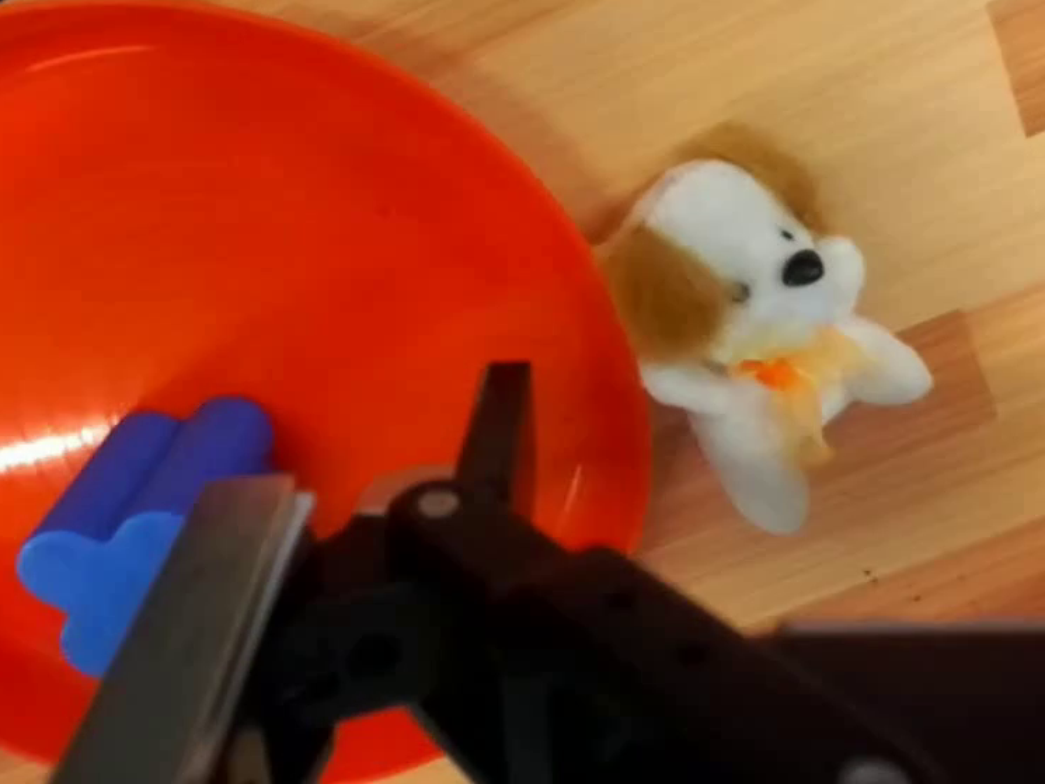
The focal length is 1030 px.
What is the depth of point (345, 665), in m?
0.11
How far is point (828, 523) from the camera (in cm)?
25.5
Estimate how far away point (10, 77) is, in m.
0.21
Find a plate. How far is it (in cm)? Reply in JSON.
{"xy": [236, 167], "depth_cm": 21.5}
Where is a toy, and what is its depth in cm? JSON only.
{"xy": [728, 335], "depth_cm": 20.7}
